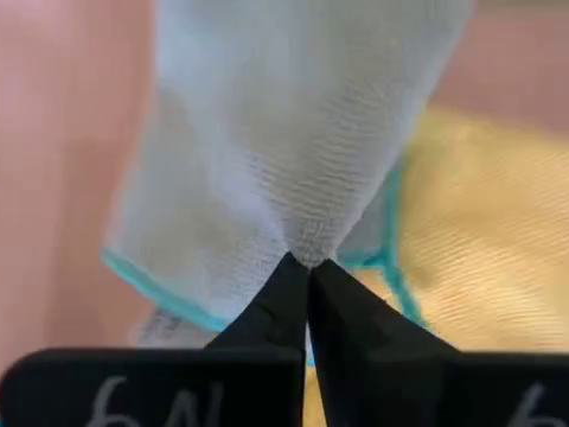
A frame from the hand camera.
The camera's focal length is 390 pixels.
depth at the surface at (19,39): 0.225 m
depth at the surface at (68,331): 0.179 m
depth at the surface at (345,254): 0.166 m
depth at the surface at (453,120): 0.182 m
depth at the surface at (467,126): 0.180 m
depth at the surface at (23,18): 0.229 m
